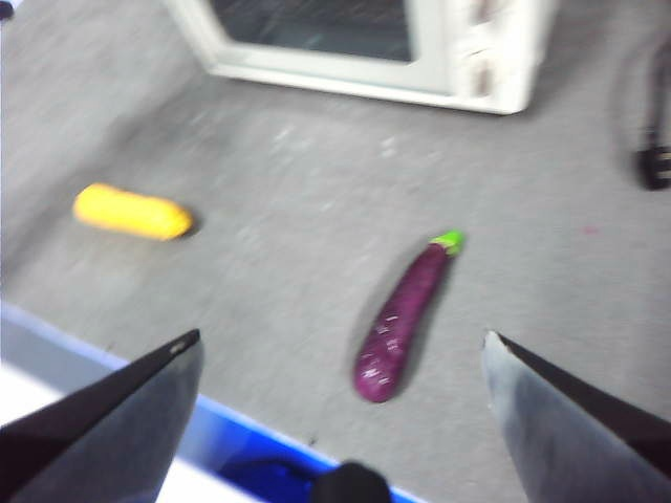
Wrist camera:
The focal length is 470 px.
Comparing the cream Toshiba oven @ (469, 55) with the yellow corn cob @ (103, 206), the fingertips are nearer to the cream Toshiba oven.
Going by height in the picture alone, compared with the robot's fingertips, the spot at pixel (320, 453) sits lower.
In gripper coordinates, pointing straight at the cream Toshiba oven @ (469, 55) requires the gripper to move up.
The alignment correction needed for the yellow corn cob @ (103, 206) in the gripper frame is 24.6 cm left and 6.3 cm down.
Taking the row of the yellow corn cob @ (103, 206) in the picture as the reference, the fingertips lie below it.
